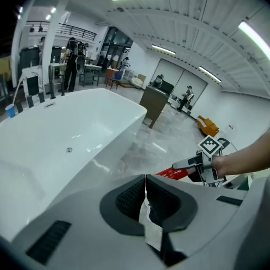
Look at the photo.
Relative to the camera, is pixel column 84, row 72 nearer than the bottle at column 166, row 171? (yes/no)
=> No.
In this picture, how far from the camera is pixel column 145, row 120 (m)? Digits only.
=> 1.91
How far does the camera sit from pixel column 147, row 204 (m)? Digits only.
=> 0.64
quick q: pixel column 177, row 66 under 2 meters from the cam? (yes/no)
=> No.
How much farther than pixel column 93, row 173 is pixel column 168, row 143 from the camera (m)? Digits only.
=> 1.13
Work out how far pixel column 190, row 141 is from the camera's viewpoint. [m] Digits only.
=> 1.92
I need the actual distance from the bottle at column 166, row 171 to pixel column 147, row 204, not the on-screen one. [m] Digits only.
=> 0.67
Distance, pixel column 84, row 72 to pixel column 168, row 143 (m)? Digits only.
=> 3.35
